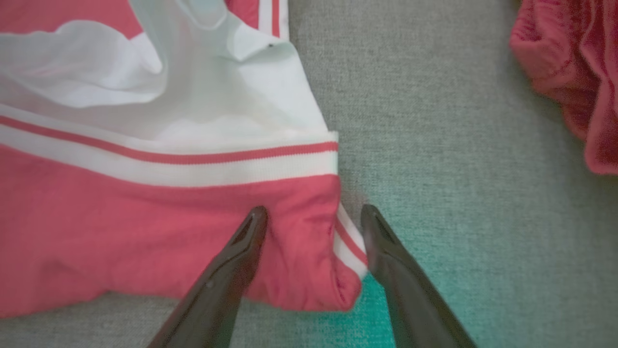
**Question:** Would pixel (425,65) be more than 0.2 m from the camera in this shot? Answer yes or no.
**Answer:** No.

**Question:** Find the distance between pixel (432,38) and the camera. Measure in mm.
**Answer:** 117 mm.

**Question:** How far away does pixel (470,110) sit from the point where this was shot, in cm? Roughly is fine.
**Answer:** 11 cm.

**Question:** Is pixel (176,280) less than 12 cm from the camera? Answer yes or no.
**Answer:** Yes.

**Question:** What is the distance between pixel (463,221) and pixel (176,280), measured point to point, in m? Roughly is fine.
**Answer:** 0.12 m.

